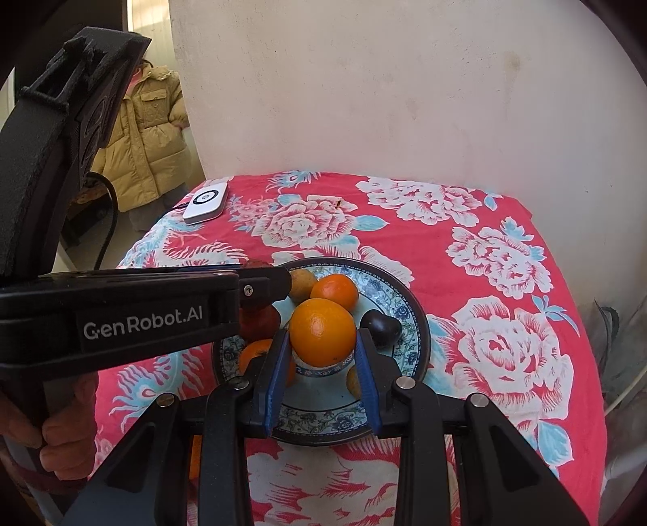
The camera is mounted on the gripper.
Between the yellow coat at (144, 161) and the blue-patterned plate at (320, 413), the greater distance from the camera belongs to the yellow coat.
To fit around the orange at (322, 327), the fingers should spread 3.0 cm.
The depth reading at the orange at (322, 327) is 10.8 cm.
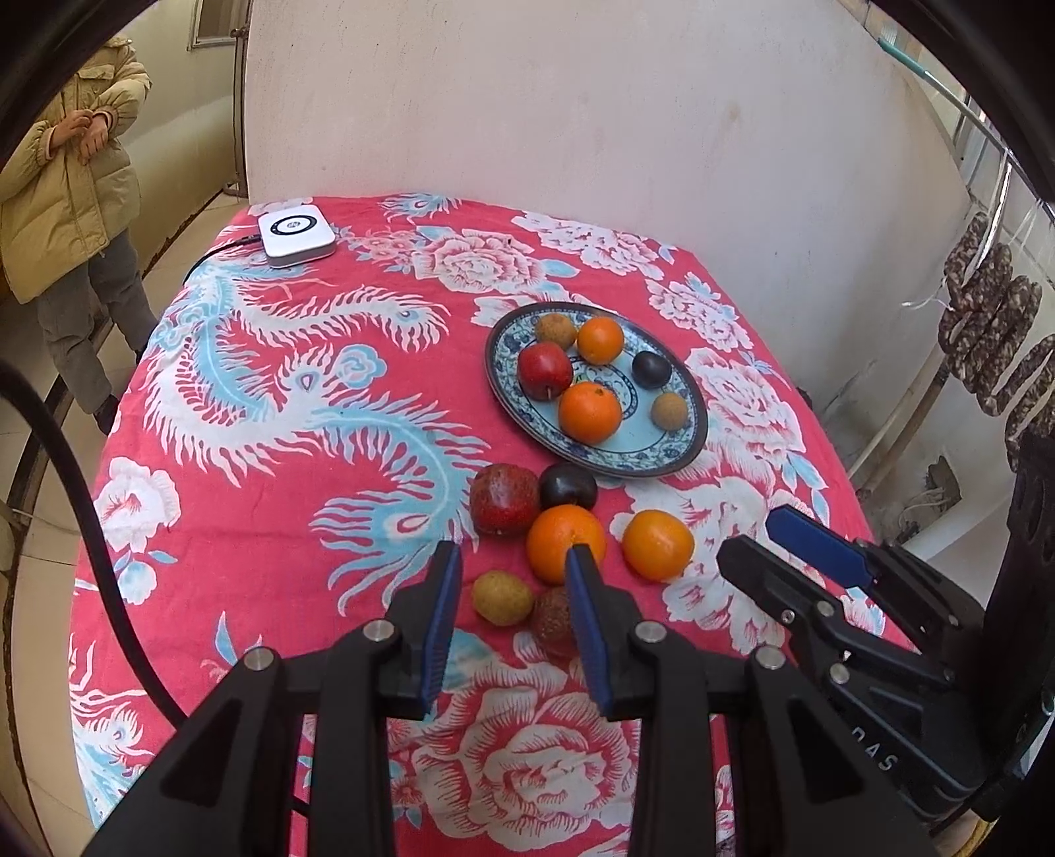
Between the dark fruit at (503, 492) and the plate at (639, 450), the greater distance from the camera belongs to the plate.
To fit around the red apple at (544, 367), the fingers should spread 3.0 cm.
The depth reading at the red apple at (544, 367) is 21.2 cm.
